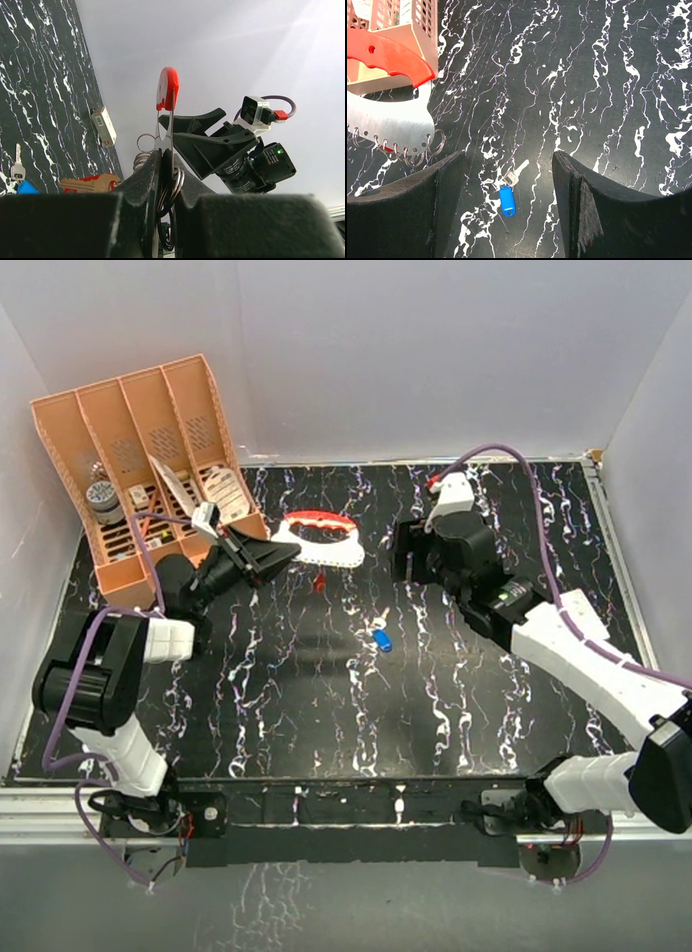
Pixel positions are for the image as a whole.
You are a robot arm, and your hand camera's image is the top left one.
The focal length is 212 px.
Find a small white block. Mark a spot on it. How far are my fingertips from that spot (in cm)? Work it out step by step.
Where the fingertips would meet: pixel (165, 157), depth ≈ 14.9 cm
Small white block: pixel (102, 126), depth ≈ 62.2 cm
Forward = object depth − fingertip depth = 62.2 − 14.9 = 47.3 cm
Right of the fingertips ≈ -19.1 cm
Down from the fingertips ≈ -3.0 cm
Distance = √(forward² + right² + down²) = √(47.3² + (-19.1)² + (-3.0)²) = 51.1 cm
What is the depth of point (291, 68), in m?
0.756
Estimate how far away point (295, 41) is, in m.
0.740
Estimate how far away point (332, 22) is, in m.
0.728
